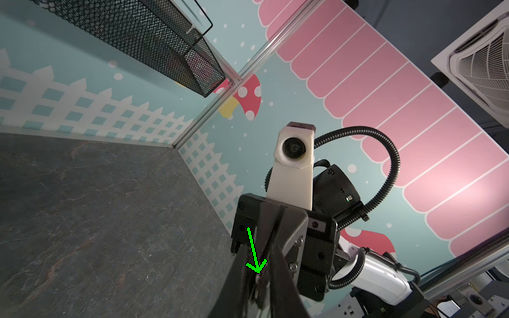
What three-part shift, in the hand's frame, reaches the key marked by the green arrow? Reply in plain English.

0.1 cm to the right, 1.1 cm down and 0.0 cm back in the hand's frame.

